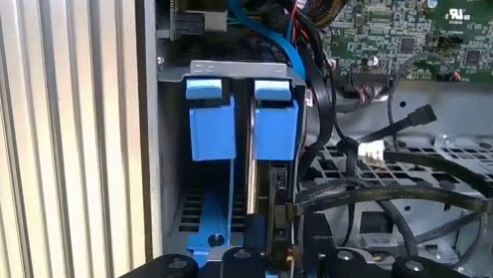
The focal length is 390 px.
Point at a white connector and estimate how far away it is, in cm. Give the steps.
Pixel: (369, 152)
Endpoints: (358, 152), (383, 152)
Span in the image = 383 − 358 = 25 px
True span ≈ 1.3 cm
Distance = focal length × true span ÷ span in the image = 390 × 1.3 ÷ 25 = 20.3 cm
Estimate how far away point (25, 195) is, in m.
0.356
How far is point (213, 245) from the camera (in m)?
0.234
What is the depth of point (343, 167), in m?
0.296
